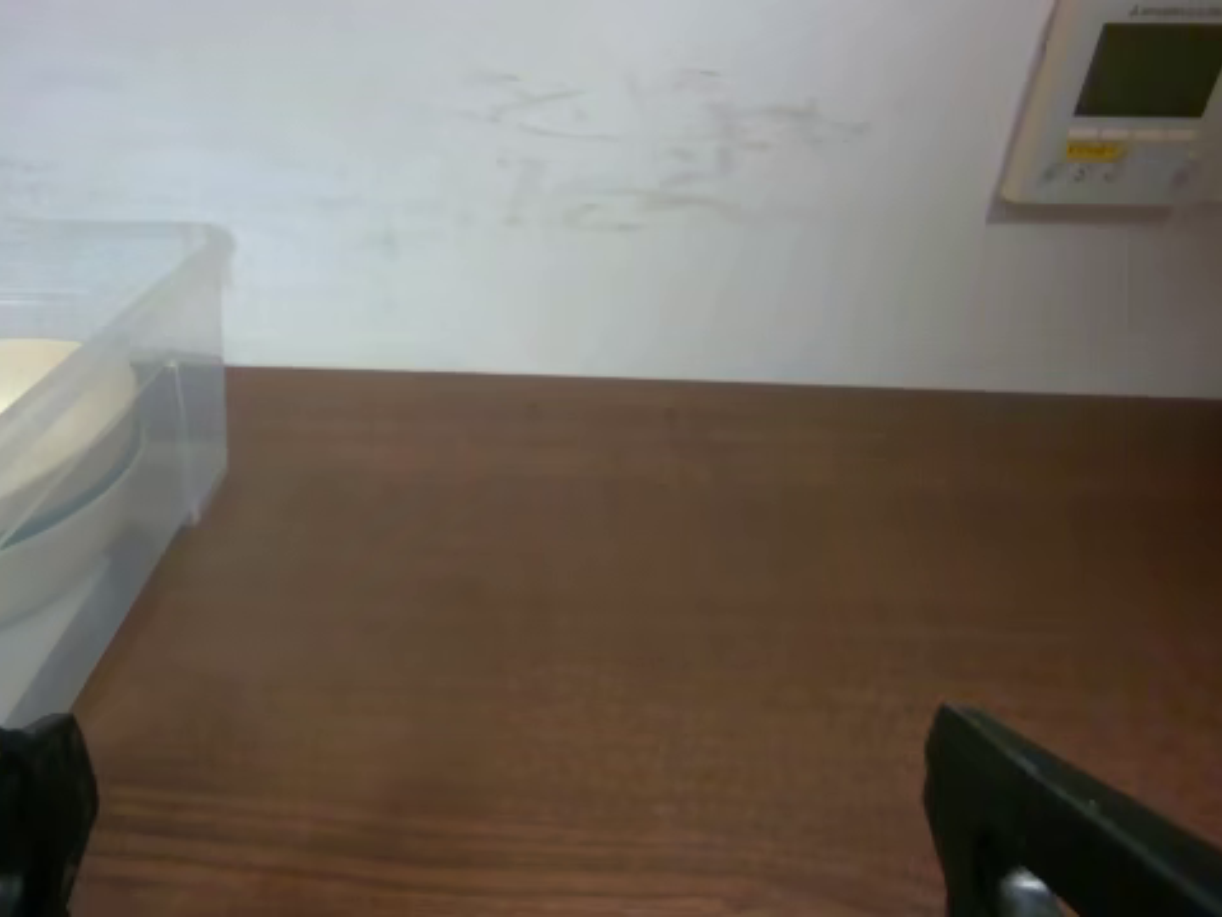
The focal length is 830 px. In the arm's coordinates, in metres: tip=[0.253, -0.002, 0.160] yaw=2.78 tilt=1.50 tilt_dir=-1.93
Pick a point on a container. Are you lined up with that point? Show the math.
Container: pixel (14, 538)
Going straight down, the gripper lands: below the image
Error right in the image ≈ -0.171 m
Error up in the image ≈ 0.177 m
Image right, in the arm's axes = (cos(yaw), sin(yaw)) = (cos(2.78), sin(2.78)) = (-0.935, 0.354)
Image up, in the arm's axes = (-sin(yaw), cos(yaw)) = (-0.354, -0.935)
Move = error right * image right + error up * image up = -0.171 * (-0.935, 0.354) + 0.177 * (-0.354, -0.935) = (0.097, -0.226) m
New position = tip + move = (0.253, -0.002) + (0.097, -0.226) = (0.350, -0.228) m
Length of the move = sqrt(0.097^2 + (-0.226)^2) = 0.246 m
Lined up (within 0.02 m)? 0.246 >= 0.02, so no
